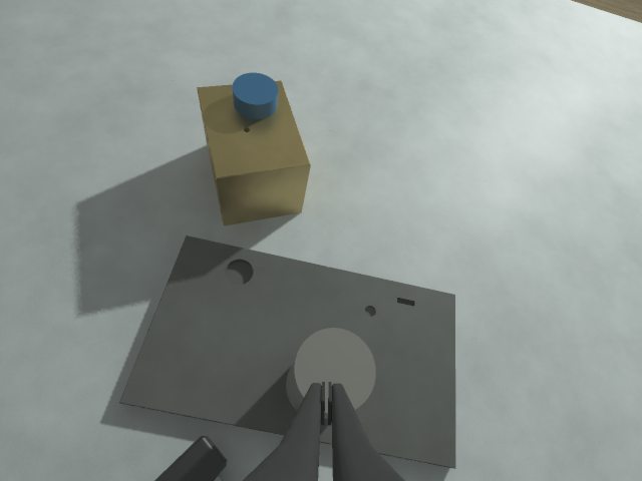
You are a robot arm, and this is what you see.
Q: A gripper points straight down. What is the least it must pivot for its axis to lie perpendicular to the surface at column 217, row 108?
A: 0 deg
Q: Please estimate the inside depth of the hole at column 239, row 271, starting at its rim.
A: 0.6 cm
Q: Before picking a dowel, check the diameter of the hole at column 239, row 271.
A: 2.0 cm
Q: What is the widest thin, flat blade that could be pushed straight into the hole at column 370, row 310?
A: 0.8 cm
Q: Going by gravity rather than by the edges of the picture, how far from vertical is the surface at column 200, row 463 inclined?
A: 90 deg
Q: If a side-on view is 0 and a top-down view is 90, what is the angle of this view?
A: 61 deg
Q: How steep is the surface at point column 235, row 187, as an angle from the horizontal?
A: 90 deg
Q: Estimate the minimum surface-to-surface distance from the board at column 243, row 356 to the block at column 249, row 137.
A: 1.9 cm
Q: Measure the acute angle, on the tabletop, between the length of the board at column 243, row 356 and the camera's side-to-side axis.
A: 10 deg
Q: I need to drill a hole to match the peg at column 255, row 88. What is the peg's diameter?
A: 3.2 cm
